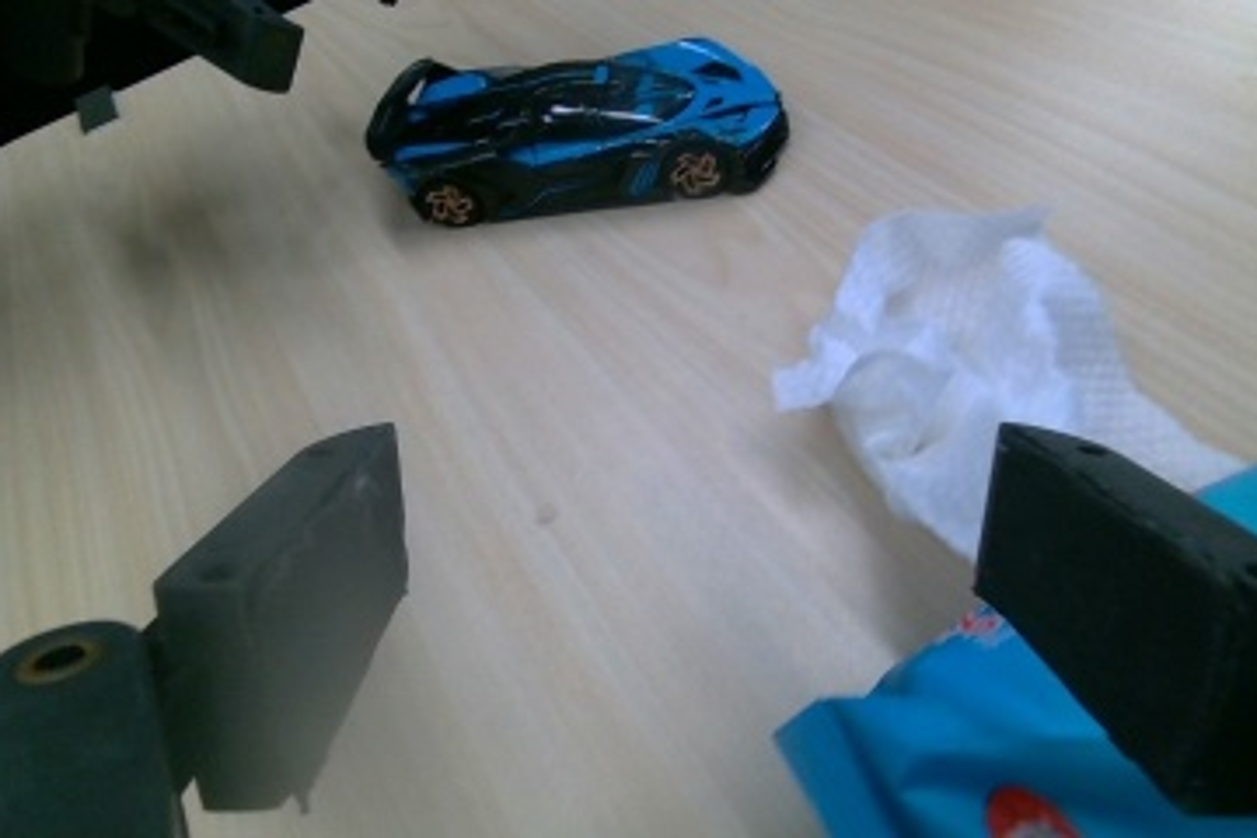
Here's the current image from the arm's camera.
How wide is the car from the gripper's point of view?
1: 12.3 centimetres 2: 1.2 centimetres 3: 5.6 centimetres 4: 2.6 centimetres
3
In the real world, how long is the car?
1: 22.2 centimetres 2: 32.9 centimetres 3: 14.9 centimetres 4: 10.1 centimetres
3
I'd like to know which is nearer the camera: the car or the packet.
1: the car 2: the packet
2
